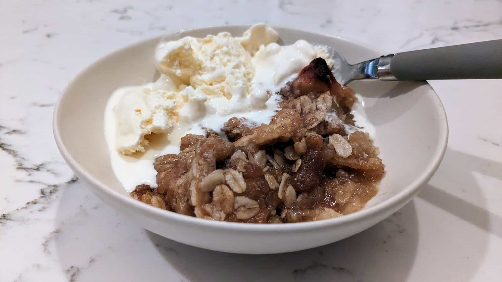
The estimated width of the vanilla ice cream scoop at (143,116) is 36mm.
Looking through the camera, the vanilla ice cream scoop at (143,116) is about 180mm away.
